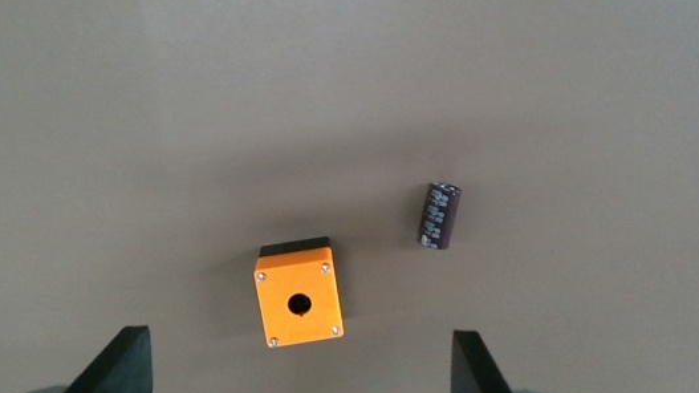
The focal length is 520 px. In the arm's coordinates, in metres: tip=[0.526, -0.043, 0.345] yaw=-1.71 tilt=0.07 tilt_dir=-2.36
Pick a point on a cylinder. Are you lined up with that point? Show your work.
Cylinder: at (439, 214)
Going straight down, the gripper lands at: (306, 161)
Offset right in the picture ~ 0.128 m
Offset up in the picture ~ -0.052 m
Picture right, in the arm's axes = (cos(yaw), sin(yaw)) = (cos(-1.71), sin(-1.71)) = (-0.139, -0.990)
Picture up, in the arm's axes = (-sin(yaw), cos(yaw)) = (0.990, -0.139)
Move = offset right * picture right + offset up * picture up = 0.128 * (-0.139, -0.990) + (-0.052) * (0.990, -0.139) = (-0.069, -0.119) m
New position = tip + move = (0.526, -0.043) + (-0.069, -0.119) = (0.457, -0.162) m
Distance to move = sqrt((-0.069)**2 + (-0.119)**2) = 0.138 m
Lined up (within 0.02 m)? 0.138 >= 0.02, so no
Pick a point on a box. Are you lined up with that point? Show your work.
Box: at (297, 294)
Going straight down, the gripper lands at: (306, 161)
Offset right in the picture ~ -0.012 m
Offset up in the picture ~ -0.117 m
Picture right, in the arm's axes = (cos(yaw), sin(yaw)) = (cos(-1.71), sin(-1.71)) = (-0.139, -0.990)
Picture up, in the arm's axes = (-sin(yaw), cos(yaw)) = (0.990, -0.139)
Move = offset right * picture right + offset up * picture up = -0.012 * (-0.139, -0.990) + (-0.117) * (0.990, -0.139) = (-0.114, 0.028) m
New position = tip + move = (0.526, -0.043) + (-0.114, 0.028) = (0.412, -0.015) m
Distance to move = sqrt((-0.114)**2 + 0.028**2) = 0.117 m
Lined up (within 0.02 m)? 0.117 >= 0.02, so no
